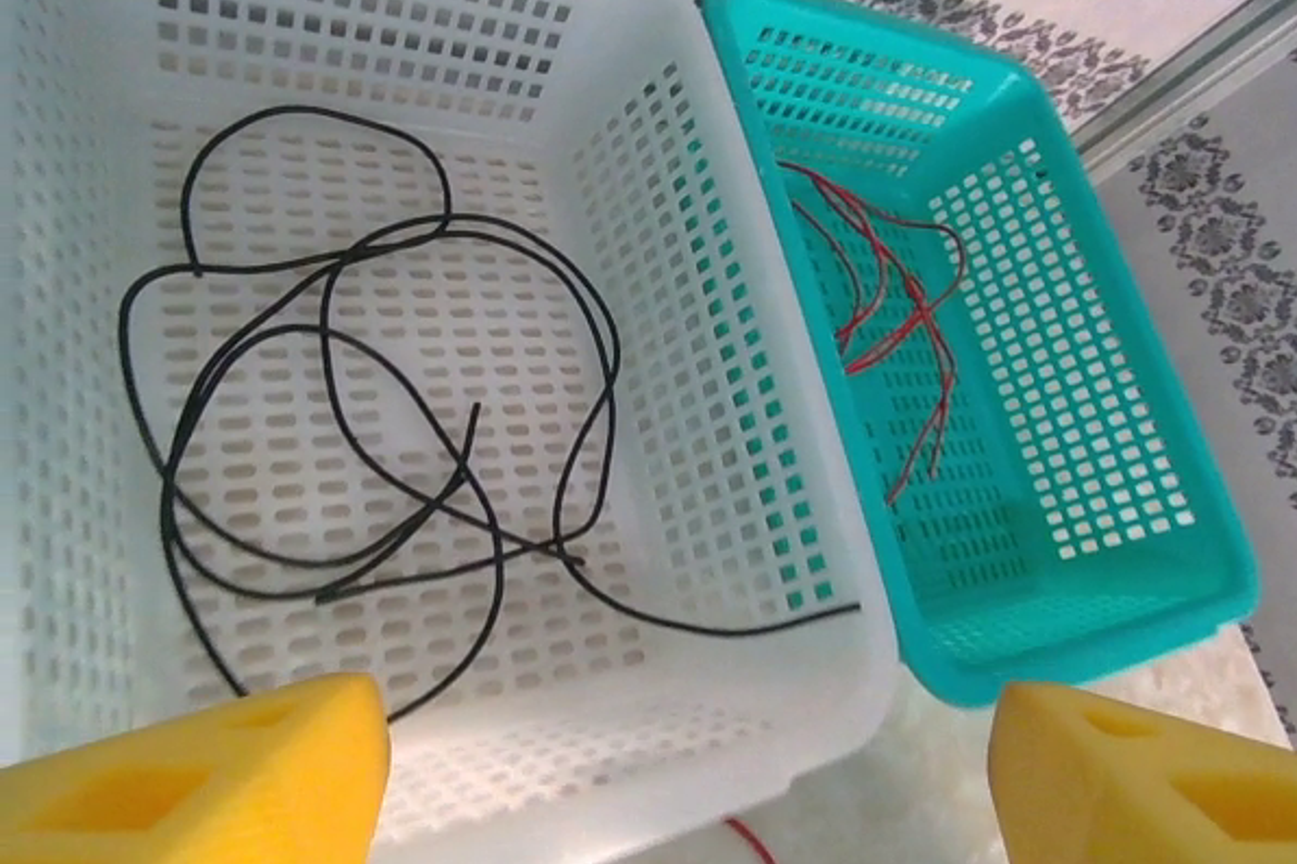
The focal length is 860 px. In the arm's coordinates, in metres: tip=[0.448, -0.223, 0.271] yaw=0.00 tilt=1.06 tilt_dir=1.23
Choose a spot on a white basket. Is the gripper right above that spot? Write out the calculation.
White basket: at (181, 5)
Where the gripper would land: (301, 822)
Offset right in the picture ~ -0.112 m
Offset up in the picture ~ 0.279 m
Picture right, in the arm's axes = (cos(yaw), sin(yaw)) = (cos(0.00), sin(0.00)) = (1.000, 0.000)
Picture up, in the arm's axes = (-sin(yaw), cos(yaw)) = (0.000, 1.000)
Move = offset right * picture right + offset up * picture up = -0.112 * (1.000, 0.000) + 0.279 * (0.000, 1.000) = (-0.112, 0.279) m
Target = tip + move = (0.448, -0.223) + (-0.112, 0.279) = (0.336, 0.056) m
Distance to move = sqrt((-0.112)**2 + 0.279**2) = 0.301 m
Lined up (within 0.02 m)? 0.301 >= 0.02, so no
